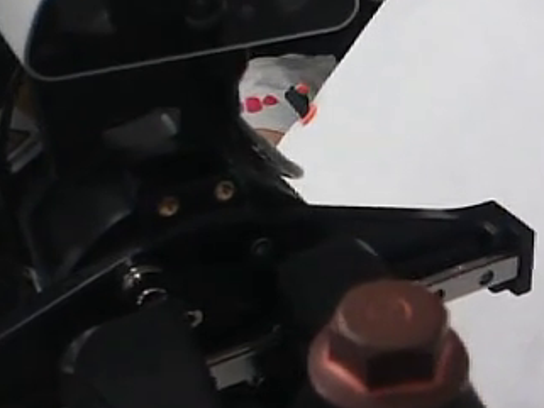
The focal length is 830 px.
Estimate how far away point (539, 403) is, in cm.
36.1
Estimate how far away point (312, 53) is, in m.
1.480
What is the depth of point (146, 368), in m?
0.139
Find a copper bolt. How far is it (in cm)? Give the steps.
Location: (387, 359)
Opposite edges: (310, 349), (465, 349)
Apparent size = 465 - 310 = 155 px
True size ~ 2.0 cm
Distance = focal length * true size / apparent size = 830 * 2.0 / 155 = 10.7 cm
